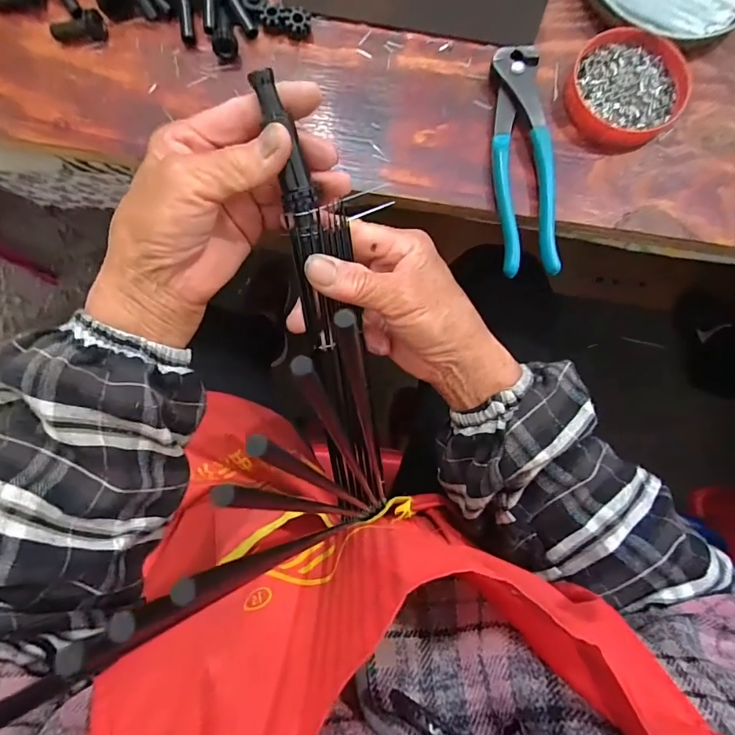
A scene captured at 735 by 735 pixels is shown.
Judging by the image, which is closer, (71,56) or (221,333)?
(71,56)

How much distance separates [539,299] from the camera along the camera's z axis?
0.48m

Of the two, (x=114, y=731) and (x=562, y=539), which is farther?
(x=562, y=539)

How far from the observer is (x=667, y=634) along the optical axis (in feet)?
0.70

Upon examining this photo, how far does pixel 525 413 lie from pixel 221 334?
0.49m

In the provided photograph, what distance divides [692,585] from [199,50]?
480mm

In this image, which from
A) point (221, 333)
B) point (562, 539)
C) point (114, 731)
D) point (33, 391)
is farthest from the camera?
point (221, 333)

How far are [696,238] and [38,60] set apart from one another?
49.9 centimetres

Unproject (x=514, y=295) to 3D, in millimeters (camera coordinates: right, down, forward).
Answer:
(167, -81, 499)

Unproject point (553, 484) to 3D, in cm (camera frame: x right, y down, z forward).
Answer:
(11.2, 7.1, 26.6)

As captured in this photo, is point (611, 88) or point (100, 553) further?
point (611, 88)

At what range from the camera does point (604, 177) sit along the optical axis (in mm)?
319

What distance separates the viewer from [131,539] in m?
0.24

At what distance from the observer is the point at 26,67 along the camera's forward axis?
1.080 feet

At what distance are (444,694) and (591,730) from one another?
0.173 ft

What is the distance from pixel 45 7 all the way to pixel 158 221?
274mm

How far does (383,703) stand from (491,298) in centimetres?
43.2

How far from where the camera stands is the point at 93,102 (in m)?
0.33

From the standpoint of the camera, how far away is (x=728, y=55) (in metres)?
0.34

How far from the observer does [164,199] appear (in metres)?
0.21

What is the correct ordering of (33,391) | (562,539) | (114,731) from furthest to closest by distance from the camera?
(562,539) > (33,391) > (114,731)

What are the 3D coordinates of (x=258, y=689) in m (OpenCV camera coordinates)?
(-0.038, 0.112, 0.153)

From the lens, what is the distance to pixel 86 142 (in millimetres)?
327
